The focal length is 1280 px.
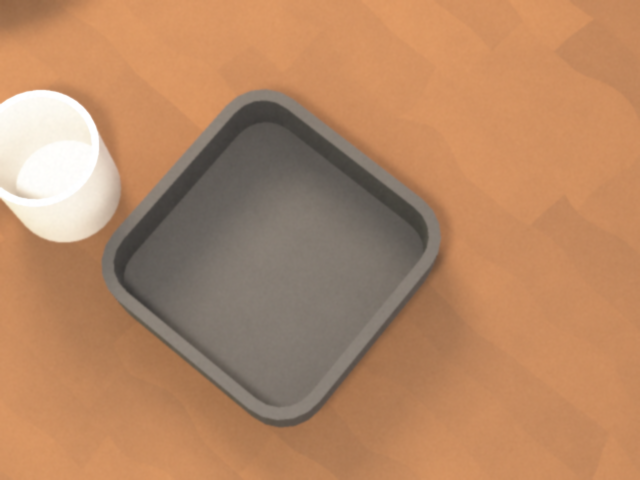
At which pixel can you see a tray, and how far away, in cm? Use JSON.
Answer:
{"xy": [272, 256], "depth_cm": 79.0}

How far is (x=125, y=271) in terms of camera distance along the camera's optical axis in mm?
788

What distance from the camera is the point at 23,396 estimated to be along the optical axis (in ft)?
2.535

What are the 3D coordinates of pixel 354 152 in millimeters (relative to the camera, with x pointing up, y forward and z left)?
(52, 765, -21)

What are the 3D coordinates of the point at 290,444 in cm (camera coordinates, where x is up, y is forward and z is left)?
(-12.3, 76.5, 1.8)

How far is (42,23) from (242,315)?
0.235m

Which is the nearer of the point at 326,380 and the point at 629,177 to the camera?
the point at 326,380

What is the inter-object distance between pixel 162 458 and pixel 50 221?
0.511ft

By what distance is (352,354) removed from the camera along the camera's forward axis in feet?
2.412

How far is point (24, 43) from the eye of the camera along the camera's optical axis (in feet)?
2.719

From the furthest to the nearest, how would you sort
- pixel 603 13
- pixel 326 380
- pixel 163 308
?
1. pixel 603 13
2. pixel 163 308
3. pixel 326 380

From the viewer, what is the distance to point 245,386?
771 millimetres

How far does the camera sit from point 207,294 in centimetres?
78.5

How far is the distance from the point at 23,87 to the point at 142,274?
5.83 inches

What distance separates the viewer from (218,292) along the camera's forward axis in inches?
30.90

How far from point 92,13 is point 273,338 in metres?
0.247

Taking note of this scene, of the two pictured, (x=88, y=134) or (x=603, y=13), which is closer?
(x=88, y=134)

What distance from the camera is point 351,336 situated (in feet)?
2.552
